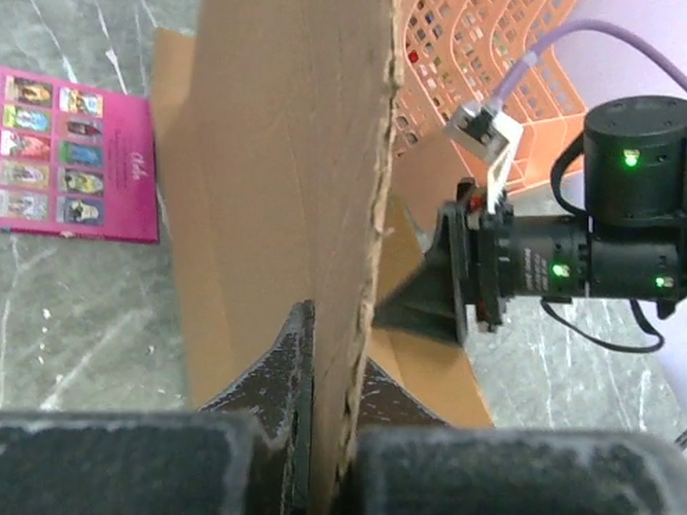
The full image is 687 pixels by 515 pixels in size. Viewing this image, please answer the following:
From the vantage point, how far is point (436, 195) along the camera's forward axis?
0.552 meters

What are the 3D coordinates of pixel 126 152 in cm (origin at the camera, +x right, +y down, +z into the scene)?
(-17.0, -8.2, 41.8)

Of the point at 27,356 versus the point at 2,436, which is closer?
the point at 2,436

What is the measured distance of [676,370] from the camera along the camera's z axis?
76.8 cm

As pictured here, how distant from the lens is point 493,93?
373mm

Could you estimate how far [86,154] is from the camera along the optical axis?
1.306 ft

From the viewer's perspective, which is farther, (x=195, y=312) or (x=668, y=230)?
(x=195, y=312)

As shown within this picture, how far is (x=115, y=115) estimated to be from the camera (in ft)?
1.398

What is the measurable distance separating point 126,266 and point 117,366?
0.073 meters

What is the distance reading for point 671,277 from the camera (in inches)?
12.88

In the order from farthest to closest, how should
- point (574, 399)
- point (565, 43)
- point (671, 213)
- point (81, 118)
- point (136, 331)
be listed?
1. point (565, 43)
2. point (574, 399)
3. point (81, 118)
4. point (136, 331)
5. point (671, 213)

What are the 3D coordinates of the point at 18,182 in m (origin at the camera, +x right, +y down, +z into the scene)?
(-0.223, -0.052, 0.362)

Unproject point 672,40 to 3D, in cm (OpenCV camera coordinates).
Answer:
(42.6, -28.1, 70.6)

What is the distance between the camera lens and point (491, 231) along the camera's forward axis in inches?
13.74

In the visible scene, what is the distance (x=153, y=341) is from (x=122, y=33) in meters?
0.281

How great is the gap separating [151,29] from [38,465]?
21.13 inches

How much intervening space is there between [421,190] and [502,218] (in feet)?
0.672

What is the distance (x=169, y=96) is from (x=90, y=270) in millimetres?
158

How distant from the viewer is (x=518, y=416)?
21.51 inches

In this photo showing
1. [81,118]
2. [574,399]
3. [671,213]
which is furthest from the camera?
[574,399]

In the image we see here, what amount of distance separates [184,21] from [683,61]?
0.619m

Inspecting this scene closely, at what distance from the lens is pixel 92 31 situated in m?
0.454
